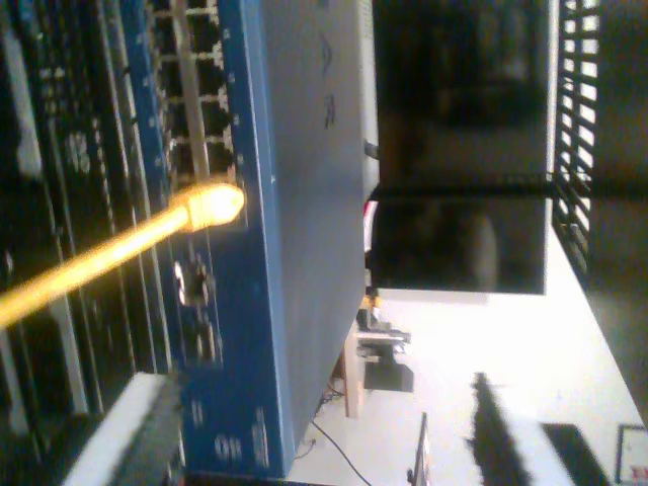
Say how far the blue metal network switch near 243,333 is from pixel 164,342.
3.2 cm
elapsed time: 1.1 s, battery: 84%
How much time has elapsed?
The elapsed time is 1.1 s.
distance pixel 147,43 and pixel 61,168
5.3 cm
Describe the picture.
A sideways view shows a blue metal network device with a row of ports and a yellow cable at its front, with gripper fingers at the edge and a bright room with a dark screen-like panel behind.
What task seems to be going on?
A yellow cable seems to be getting plugged into or unplugged from a port on a rack device.
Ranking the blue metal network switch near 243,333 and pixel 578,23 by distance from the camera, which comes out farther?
pixel 578,23
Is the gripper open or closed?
It looks open.
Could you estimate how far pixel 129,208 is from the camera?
21.9 cm
